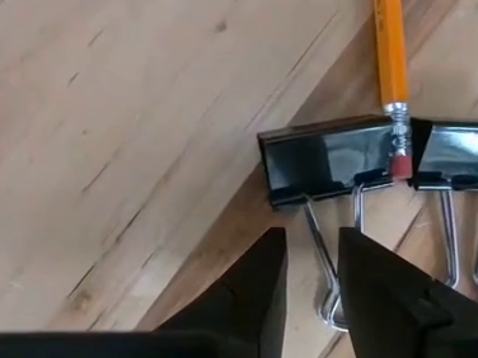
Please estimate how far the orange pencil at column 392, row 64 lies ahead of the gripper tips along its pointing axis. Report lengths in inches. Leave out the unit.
0.6

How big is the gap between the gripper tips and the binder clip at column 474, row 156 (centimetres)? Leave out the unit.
4.6

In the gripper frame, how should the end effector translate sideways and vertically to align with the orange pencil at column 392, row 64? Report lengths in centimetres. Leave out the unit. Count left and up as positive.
-2.0, 4.4

